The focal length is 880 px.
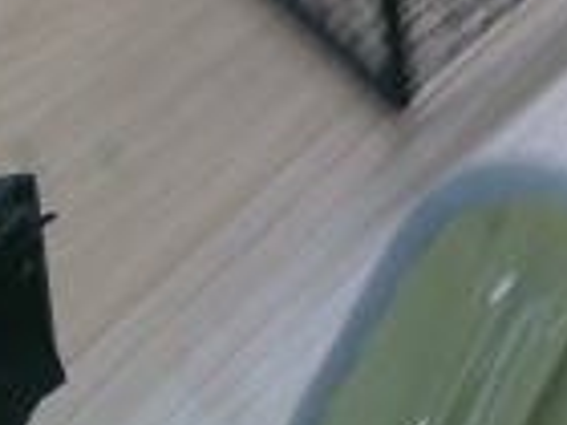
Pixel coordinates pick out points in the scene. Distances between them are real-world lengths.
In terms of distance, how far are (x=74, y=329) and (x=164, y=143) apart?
59 millimetres

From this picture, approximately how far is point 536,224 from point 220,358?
0.090m

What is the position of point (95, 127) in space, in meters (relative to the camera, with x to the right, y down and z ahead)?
(-0.057, -0.026, 0.272)

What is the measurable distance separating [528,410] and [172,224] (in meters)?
0.117

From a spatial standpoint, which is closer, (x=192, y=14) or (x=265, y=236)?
(x=265, y=236)

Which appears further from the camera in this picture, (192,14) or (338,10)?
(192,14)

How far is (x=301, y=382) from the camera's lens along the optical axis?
0.232 meters

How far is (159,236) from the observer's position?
0.835 feet

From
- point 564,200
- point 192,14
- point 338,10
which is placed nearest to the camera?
point 564,200

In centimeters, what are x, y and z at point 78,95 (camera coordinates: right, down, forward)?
(-6.3, -3.7, 27.7)

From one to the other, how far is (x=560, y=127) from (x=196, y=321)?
0.377 ft

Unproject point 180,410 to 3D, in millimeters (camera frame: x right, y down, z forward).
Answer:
(-26, 51, 235)

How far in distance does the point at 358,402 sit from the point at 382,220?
0.199 ft

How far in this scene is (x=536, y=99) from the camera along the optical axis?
24.8 cm

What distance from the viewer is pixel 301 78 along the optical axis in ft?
0.867

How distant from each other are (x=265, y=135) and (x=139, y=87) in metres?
0.045

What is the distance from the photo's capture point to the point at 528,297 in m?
0.196

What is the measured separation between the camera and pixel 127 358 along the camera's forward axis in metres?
0.243

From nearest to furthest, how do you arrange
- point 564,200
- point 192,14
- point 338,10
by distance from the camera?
point 564,200 → point 338,10 → point 192,14

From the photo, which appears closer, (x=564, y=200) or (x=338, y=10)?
(x=564, y=200)

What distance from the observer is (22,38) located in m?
0.290

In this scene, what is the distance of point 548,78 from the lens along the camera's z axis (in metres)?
0.249

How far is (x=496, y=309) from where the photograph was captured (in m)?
0.196
